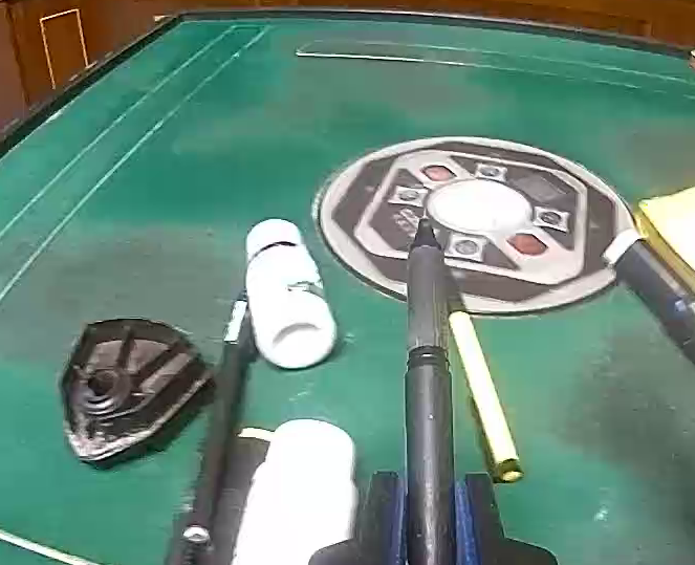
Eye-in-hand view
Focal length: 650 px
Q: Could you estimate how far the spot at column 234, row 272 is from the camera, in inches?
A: 13.3
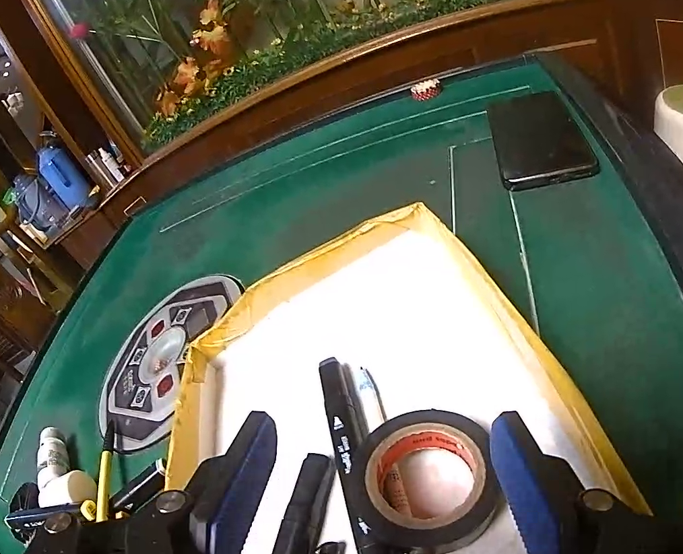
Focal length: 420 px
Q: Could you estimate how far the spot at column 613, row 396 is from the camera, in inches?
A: 5.7
